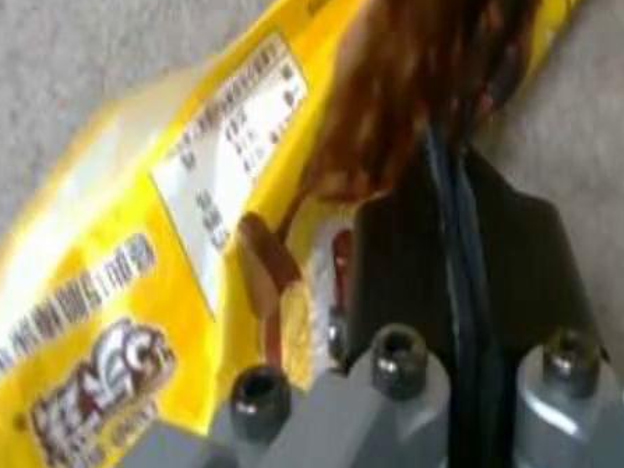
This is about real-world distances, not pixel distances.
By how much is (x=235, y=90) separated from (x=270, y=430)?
0.198ft

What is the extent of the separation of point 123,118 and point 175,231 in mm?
24

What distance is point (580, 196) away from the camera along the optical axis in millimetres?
121

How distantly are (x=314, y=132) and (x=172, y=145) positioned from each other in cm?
2.9

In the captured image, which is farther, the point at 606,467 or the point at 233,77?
the point at 233,77

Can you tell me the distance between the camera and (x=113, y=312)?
0.132 metres

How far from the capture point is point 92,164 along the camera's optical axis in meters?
0.143

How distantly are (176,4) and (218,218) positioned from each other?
0.163 feet

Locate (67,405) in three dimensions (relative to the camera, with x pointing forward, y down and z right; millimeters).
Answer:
(131, 23, -44)

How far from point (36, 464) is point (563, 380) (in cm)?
9.3

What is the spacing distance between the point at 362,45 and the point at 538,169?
0.122 feet

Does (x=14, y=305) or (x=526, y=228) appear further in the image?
(x=14, y=305)

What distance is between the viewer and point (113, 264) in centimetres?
13.4

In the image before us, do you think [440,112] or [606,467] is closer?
[606,467]

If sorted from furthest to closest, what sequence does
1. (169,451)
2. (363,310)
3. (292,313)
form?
(292,313) > (363,310) > (169,451)

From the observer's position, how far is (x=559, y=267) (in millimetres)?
105

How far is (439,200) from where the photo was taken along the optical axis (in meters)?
0.117

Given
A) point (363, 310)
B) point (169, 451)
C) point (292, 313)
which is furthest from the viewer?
point (292, 313)

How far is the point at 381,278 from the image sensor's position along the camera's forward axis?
10.8cm

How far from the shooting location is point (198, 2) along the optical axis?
15.9 cm

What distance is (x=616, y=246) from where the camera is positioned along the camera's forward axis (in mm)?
117

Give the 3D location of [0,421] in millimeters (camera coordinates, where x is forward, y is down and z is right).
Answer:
(130, 25, -55)

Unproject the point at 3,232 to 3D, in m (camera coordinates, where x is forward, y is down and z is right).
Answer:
(0.159, 0.000, -0.067)
